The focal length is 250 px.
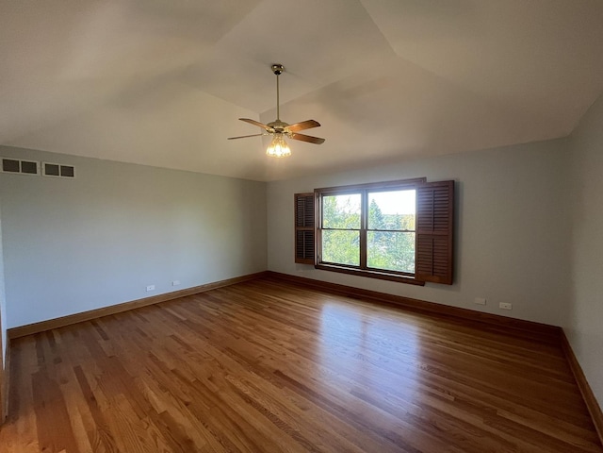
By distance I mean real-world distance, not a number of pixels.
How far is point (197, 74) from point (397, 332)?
4028 millimetres

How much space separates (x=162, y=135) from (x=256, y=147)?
1.64 metres

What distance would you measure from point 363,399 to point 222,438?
3.66 feet

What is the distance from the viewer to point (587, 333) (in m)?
2.15

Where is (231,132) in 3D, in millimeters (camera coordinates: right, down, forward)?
(-1183, -1579, 4188)

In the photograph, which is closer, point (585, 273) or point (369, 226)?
point (585, 273)

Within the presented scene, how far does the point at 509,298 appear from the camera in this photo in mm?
3391

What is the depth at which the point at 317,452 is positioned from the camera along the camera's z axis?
1.59m

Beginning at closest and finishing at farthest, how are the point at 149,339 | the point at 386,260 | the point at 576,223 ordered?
the point at 576,223 → the point at 149,339 → the point at 386,260

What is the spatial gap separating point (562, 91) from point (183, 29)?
331 cm

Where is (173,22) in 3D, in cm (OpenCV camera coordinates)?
(-94, -151, 184)

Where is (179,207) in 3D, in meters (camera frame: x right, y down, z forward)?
(-2.40, -0.38, 4.89)

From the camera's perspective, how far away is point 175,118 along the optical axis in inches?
141

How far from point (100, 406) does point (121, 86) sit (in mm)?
3051

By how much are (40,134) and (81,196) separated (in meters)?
0.92

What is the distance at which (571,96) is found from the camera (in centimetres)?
227

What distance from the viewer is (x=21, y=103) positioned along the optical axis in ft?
7.38

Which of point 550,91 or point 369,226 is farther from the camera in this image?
point 369,226

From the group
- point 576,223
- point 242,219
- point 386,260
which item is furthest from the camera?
point 242,219

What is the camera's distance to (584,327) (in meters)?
2.24

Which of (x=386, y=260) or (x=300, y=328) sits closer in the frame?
(x=300, y=328)

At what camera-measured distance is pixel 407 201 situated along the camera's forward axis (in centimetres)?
437

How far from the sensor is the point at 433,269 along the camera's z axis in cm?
393
